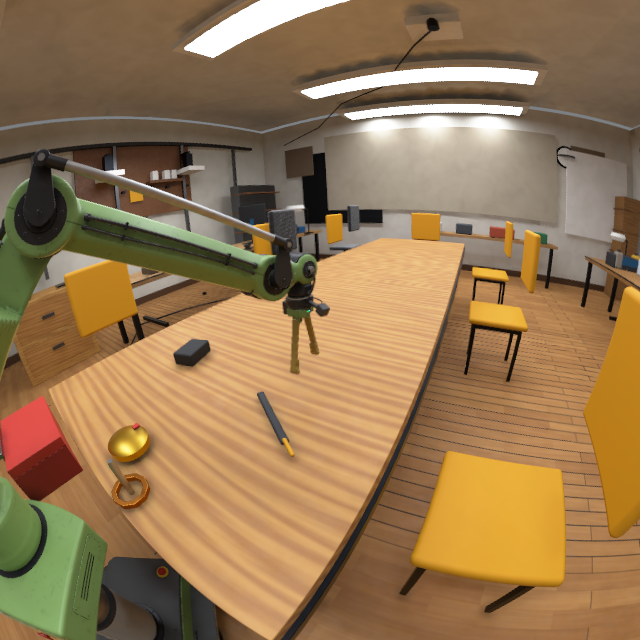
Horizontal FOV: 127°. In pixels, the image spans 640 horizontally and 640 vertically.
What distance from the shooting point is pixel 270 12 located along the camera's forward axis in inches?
57.34

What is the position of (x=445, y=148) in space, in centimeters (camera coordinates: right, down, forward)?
(236.9, -323.7, 444.7)

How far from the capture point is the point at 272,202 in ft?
20.521

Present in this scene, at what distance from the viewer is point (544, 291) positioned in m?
3.858

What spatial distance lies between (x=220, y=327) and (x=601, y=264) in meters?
4.300

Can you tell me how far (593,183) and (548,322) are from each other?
11.015 ft

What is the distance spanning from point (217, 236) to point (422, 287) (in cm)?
524.7

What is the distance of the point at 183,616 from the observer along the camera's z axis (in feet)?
1.624

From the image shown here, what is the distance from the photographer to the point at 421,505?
111.0 cm

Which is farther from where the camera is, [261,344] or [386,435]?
[261,344]

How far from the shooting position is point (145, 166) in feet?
12.723

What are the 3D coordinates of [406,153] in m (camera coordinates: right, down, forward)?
(1.694, -3.260, 4.854)

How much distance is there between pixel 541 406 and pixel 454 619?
1.549 m

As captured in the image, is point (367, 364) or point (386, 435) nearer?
point (386, 435)

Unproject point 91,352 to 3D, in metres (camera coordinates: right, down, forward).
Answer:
(-2.695, 0.383, 2.660)

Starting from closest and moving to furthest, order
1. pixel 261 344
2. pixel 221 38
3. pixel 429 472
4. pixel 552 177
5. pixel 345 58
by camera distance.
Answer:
pixel 261 344 < pixel 429 472 < pixel 221 38 < pixel 345 58 < pixel 552 177

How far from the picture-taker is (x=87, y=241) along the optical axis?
0.313 meters

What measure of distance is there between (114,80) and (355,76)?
10.887 ft

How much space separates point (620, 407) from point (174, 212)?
597.6 centimetres

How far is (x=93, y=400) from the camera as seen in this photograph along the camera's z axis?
0.755 meters

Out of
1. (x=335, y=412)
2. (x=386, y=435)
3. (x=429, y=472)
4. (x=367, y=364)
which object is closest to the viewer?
(x=386, y=435)

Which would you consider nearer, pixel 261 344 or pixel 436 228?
pixel 261 344

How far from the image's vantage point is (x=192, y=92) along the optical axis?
3322 mm
